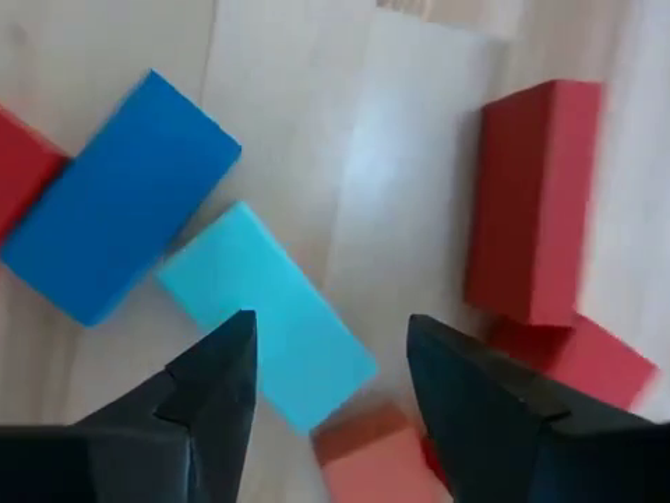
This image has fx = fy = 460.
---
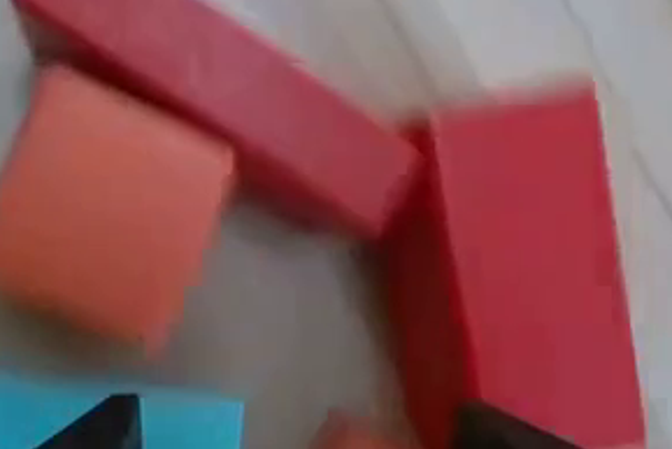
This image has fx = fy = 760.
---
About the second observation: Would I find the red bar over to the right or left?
Left.
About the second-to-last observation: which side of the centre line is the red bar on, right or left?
Right.
